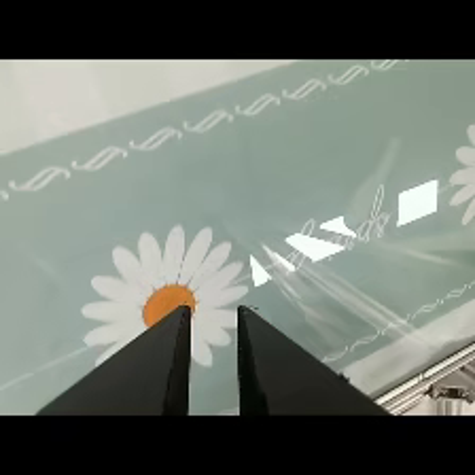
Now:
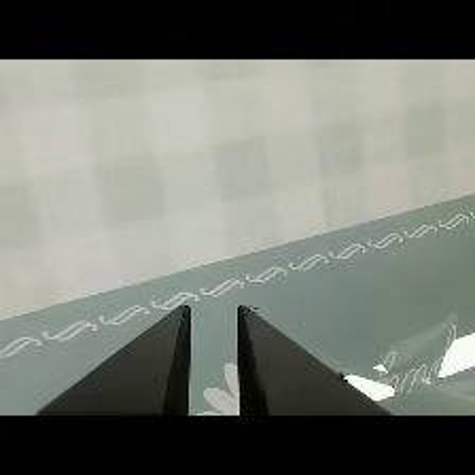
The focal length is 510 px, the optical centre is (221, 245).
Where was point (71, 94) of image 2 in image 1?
out of view
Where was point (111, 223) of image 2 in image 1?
out of view
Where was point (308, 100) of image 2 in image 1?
out of view
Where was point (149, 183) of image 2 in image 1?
out of view
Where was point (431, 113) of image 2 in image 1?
out of view
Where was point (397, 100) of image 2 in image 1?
out of view
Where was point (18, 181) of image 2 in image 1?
out of view
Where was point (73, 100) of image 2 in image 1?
out of view
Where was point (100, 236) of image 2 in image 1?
out of view
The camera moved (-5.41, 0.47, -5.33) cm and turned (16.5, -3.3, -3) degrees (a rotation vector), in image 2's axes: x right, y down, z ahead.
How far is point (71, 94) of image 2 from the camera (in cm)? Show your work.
Same point in image 1: out of view, so can't triangulate
Depth by eye ≈ 29.9 cm
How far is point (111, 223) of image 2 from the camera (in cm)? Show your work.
Same point in image 1: out of view, so can't triangulate
Depth by eye ≈ 31.7 cm
